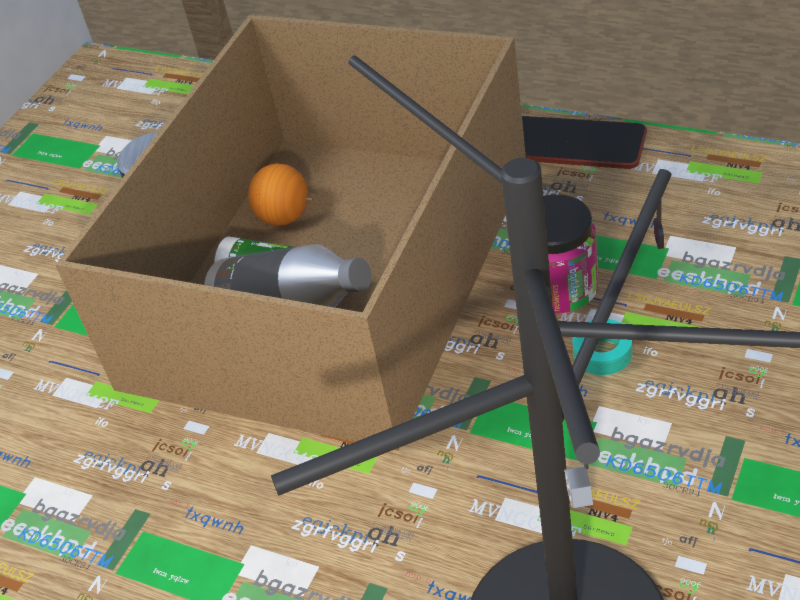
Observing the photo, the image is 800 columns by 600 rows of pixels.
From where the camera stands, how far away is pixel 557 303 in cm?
118.4

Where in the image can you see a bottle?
[293, 274]

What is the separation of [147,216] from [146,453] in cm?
23.1

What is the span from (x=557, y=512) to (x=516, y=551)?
18.0cm

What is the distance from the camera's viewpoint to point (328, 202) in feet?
4.483

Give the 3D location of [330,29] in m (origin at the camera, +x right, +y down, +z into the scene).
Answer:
(-0.073, -0.285, 1.313)

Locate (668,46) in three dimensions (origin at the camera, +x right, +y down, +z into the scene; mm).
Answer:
(667, -630, 3094)

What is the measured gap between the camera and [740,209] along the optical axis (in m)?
1.267

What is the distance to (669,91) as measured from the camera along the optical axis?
2964 mm

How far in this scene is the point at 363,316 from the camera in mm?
995

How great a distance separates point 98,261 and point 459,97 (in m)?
0.420

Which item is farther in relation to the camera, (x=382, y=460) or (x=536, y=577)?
(x=382, y=460)

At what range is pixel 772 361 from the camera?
1.121 metres

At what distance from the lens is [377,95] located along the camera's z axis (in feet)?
4.446

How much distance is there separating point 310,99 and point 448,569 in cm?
60.1

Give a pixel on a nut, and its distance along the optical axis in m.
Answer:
(578, 487), 0.515 m

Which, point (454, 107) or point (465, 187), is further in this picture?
point (454, 107)

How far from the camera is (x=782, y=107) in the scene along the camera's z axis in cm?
286.0

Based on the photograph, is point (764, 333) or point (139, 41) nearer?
point (764, 333)
